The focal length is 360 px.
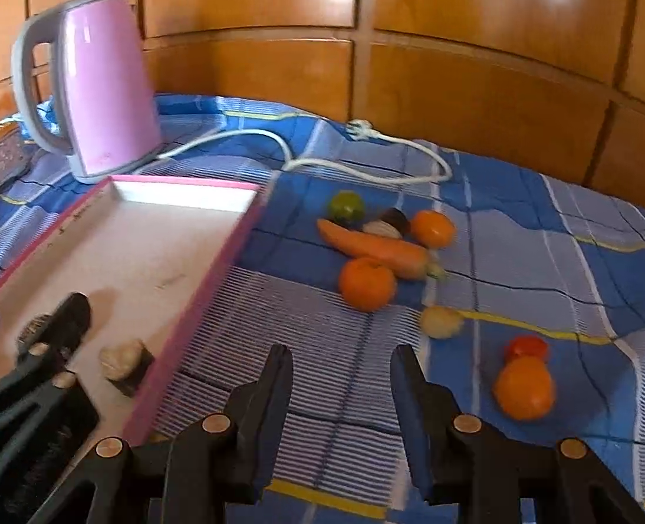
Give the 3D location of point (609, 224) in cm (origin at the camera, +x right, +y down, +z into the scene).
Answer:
(38.1, -4.9, 37.0)

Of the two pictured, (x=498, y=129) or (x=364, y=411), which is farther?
(x=498, y=129)

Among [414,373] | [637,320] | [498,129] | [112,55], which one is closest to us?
[414,373]

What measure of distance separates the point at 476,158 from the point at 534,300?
265 mm

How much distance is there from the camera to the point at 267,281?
28.0cm

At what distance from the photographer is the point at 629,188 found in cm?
43.4

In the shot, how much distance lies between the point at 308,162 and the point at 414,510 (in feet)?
1.08

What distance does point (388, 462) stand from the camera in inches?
6.70

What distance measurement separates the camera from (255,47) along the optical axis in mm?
477

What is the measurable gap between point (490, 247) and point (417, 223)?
3.12 inches

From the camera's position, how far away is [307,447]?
0.18 meters

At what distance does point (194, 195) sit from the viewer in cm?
34.3

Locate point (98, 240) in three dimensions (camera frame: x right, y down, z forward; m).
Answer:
(-0.218, -0.020, 0.303)

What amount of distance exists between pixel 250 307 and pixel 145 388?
10.5 cm

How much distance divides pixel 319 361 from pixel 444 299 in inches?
4.45

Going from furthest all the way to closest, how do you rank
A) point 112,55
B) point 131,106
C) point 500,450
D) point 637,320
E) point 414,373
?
1. point 131,106
2. point 112,55
3. point 637,320
4. point 414,373
5. point 500,450

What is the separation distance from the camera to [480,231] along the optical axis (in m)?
0.34

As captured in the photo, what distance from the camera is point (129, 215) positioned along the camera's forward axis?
33.8 cm

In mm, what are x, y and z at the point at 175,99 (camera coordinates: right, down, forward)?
(-249, -269, 528)

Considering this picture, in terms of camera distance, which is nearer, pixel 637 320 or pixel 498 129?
pixel 637 320

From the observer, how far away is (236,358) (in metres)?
0.22

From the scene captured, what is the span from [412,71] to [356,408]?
44.5 cm

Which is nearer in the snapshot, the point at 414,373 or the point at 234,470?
the point at 234,470
